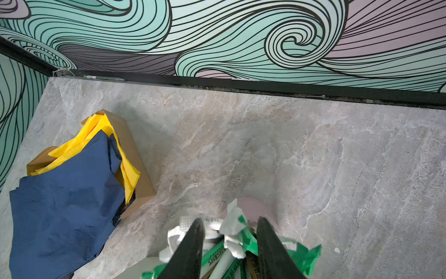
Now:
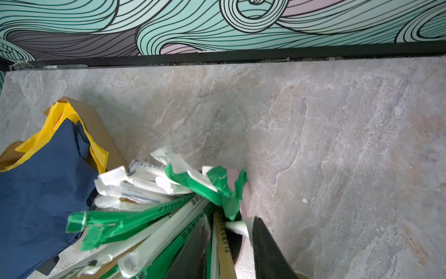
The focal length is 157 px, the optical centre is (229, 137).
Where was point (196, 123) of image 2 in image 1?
[225, 149]
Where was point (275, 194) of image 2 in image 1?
[305, 238]
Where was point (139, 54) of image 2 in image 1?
[175, 74]
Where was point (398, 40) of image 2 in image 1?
[442, 91]
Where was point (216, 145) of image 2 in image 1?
[244, 175]
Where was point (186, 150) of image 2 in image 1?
[212, 176]
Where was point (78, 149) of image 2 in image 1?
[109, 164]
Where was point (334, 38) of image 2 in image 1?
[373, 82]
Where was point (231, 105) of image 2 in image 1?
[263, 136]
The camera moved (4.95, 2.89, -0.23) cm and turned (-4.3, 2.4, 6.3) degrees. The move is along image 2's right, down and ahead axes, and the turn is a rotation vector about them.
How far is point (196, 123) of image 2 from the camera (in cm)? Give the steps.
Same point in image 1: (225, 149)
Lens distortion: small
With the camera's turn undone = (225, 149) rotated by (4.3, -2.4, -6.3) degrees = (219, 138)
Disparity in x = 219 - 196 = 23 px
Pixels from centre = 219 - 229 = -10 px
Depth = (focal length * move right - pixels from centre * move ahead) / disparity = (157 * 4.95 - (-10) * (-0.23)) / 23 = (777.15 - 2.3) / 23 = 774.85 / 23 = 33.7 cm
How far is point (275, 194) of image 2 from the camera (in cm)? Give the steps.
Same point in image 1: (305, 238)
Lens distortion: small, but non-square pixels can throw off triangulation
Estimated depth ~ 28.9 cm
